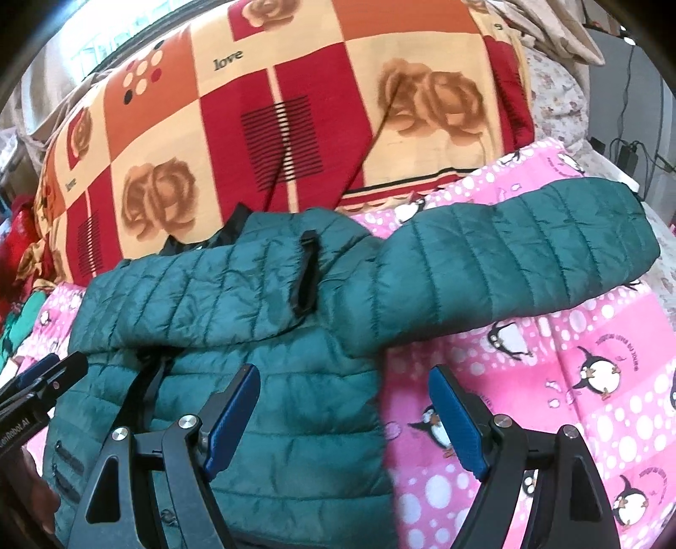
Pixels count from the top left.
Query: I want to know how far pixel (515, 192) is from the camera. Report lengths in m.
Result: Roughly 0.267 m from the viewpoint.
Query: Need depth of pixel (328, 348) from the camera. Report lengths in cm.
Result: About 20.6 cm from the camera.
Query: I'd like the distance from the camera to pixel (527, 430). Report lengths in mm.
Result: Roughly 62 mm from the viewpoint.
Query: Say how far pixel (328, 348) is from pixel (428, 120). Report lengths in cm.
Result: It's about 37.8 cm.
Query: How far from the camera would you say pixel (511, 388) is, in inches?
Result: I'd estimate 7.3 in.
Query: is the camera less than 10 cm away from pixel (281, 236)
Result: no
